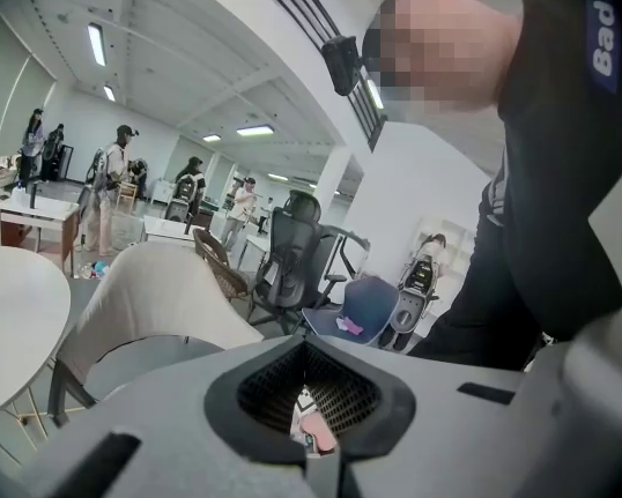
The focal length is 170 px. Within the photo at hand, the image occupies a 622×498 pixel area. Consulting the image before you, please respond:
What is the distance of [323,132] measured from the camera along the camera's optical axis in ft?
9.169

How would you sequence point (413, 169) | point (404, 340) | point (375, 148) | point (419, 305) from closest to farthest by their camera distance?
point (419, 305) → point (404, 340) → point (413, 169) → point (375, 148)

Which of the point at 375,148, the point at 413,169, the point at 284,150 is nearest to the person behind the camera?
the point at 413,169

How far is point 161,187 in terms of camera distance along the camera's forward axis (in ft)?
14.259

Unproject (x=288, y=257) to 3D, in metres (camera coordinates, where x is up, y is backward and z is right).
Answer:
(-0.056, -1.181, -0.154)

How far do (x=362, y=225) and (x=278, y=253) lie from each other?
2.164m

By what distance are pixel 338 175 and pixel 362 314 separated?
2151 millimetres

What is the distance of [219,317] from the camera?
0.440 meters

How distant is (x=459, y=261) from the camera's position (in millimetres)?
2090

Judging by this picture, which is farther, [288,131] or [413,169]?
[288,131]

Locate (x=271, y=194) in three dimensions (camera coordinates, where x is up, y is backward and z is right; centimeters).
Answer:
(189.1, -578.1, -136.8)

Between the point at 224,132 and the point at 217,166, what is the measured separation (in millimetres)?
1637

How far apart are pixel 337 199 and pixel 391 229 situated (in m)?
2.697

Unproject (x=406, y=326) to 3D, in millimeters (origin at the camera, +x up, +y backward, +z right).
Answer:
(-806, -1621, 1004)

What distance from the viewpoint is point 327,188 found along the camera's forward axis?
2568mm

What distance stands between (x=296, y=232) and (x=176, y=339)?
105.0 centimetres

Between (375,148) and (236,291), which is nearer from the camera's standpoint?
(236,291)

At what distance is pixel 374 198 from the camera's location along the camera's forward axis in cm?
297.0

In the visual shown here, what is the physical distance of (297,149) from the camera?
375.0cm

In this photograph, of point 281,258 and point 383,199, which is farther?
point 383,199

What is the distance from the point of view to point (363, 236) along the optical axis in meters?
2.968

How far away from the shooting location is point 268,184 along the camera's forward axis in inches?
223.67

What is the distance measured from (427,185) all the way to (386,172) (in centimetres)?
74.6
